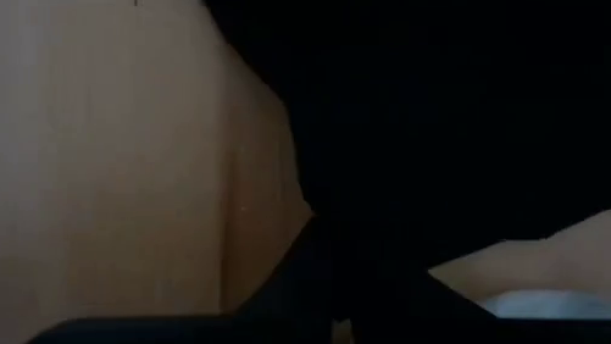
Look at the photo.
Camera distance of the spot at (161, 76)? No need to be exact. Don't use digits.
Ten centimetres.
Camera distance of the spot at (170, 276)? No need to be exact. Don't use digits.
Eleven centimetres.
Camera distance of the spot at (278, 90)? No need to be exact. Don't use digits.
Ten centimetres.
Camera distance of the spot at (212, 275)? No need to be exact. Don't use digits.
Eleven centimetres.
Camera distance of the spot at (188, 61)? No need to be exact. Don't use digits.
Ten centimetres.
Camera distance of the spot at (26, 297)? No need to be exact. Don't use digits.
Ten centimetres.
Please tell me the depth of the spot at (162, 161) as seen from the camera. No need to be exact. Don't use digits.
Ten centimetres.
